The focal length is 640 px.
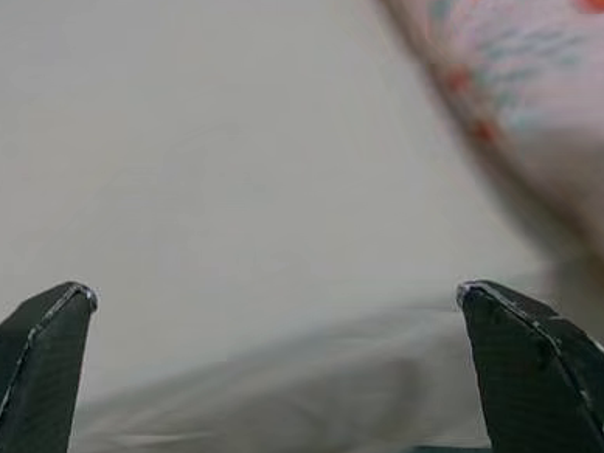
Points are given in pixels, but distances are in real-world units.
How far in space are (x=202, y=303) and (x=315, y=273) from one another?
9.1 centimetres

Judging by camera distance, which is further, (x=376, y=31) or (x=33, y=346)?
(x=376, y=31)

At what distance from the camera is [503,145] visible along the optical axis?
0.562 meters

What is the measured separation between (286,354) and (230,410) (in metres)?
0.057

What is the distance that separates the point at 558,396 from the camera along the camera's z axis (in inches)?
3.30

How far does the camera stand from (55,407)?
87mm

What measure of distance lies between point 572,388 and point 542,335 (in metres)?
0.010

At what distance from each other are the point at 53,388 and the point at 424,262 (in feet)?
1.484

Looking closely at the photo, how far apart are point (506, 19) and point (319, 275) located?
12.04 inches

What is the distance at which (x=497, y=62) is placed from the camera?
589 mm

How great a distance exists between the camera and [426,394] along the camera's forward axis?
541 mm

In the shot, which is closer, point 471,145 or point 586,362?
point 586,362

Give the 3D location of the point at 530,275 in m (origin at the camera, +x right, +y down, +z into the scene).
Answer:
(0.176, 0.039, 0.522)

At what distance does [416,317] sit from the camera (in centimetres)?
49.5

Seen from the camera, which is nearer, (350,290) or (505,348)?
(505,348)

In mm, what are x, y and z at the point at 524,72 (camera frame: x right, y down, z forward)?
(183, -128, 562)

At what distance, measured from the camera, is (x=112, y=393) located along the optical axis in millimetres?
428

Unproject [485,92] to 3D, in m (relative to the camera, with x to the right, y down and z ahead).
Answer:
(0.159, -0.116, 0.588)

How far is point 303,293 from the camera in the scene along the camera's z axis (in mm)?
493

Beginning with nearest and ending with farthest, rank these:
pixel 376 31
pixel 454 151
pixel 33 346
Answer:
pixel 33 346, pixel 454 151, pixel 376 31

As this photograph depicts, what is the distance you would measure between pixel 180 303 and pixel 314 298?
10.1 cm

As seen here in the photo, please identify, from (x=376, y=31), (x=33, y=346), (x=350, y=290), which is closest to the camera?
(x=33, y=346)

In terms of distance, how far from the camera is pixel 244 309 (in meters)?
0.481
